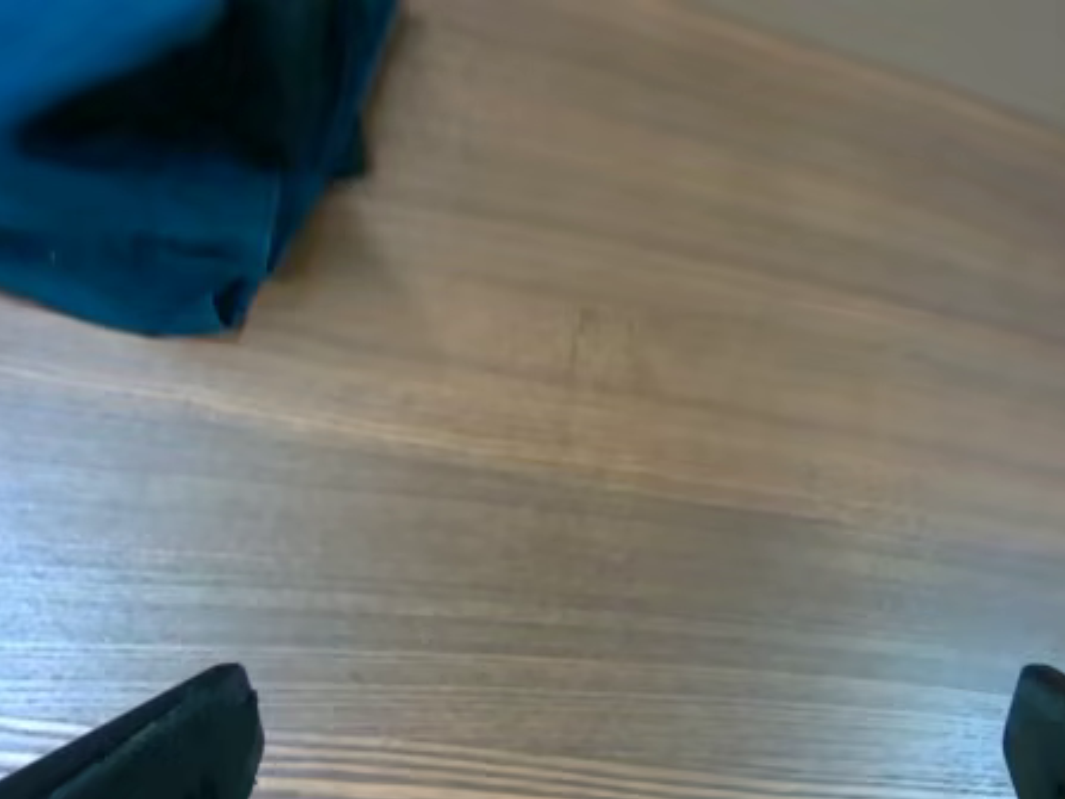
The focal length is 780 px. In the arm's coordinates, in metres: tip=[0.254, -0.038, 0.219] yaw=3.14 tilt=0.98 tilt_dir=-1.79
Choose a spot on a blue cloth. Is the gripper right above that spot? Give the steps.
Blue cloth: at (117, 139)
Where the gripper would land: (450, 792)
Error right in the image ≈ -0.164 m
Error up in the image ≈ 0.232 m
Image right, in the arm's axes = (cos(yaw), sin(yaw)) = (cos(3.14), sin(3.14)) = (-1.000, 0.002)
Image up, in the arm's axes = (-sin(yaw), cos(yaw)) = (-0.002, -1.000)
Move = error right * image right + error up * image up = -0.164 * (-1.000, 0.002) + 0.232 * (-0.002, -1.000) = (0.164, -0.232) m
Goal = tip + move = (0.254, -0.038) + (0.164, -0.232) = (0.418, -0.270) m
Length of the move = sqrt(0.164^2 + (-0.232)^2) = 0.284 m
Lined up (within 0.02 m)? 0.284 >= 0.02, so no
